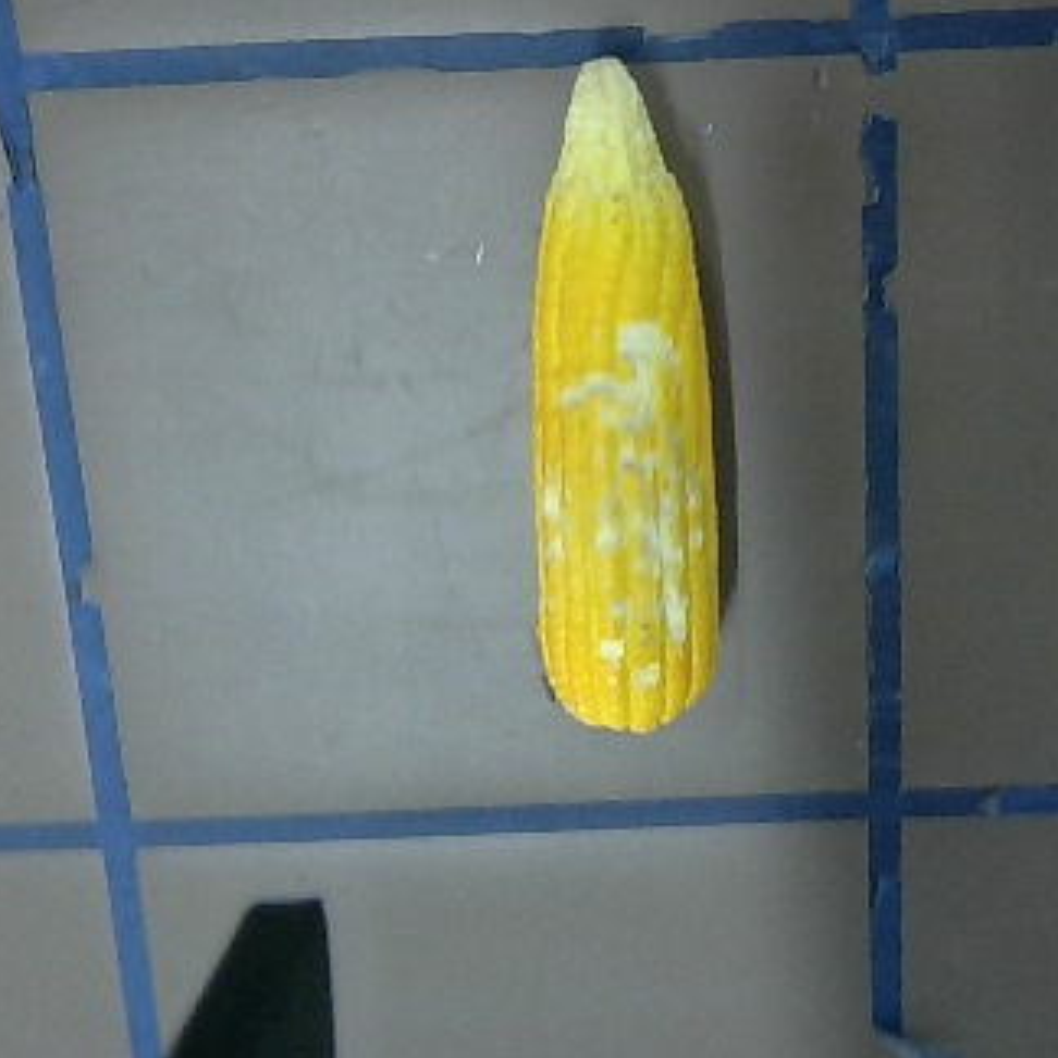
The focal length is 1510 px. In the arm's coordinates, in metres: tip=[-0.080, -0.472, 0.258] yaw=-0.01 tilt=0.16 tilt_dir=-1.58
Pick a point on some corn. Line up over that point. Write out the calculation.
Corn: pixel (622, 377)
Going straight down, the gripper lands at: (707, 351)
Offset right in the picture ≈ -0.023 m
Offset up in the picture ≈ -0.002 m
Picture right, in the arm's axes = (cos(yaw), sin(yaw)) = (cos(-0.01), sin(-0.01)) = (1.000, -0.010)
Picture up, in the arm's axes = (-sin(yaw), cos(yaw)) = (0.010, 1.000)
Move = offset right * picture right + offset up * picture up = -0.023 * (1.000, -0.010) + (-0.002) * (0.010, 1.000) = (-0.023, -0.002) m
Goal = tip + move = (-0.080, -0.472) + (-0.023, -0.002) = (-0.103, -0.474) m
Length of the move = sqrt((-0.023)^2 + (-0.002)^2) = 0.023 m
Lined up already (within 0.02 m)? 0.023 >= 0.02, so no
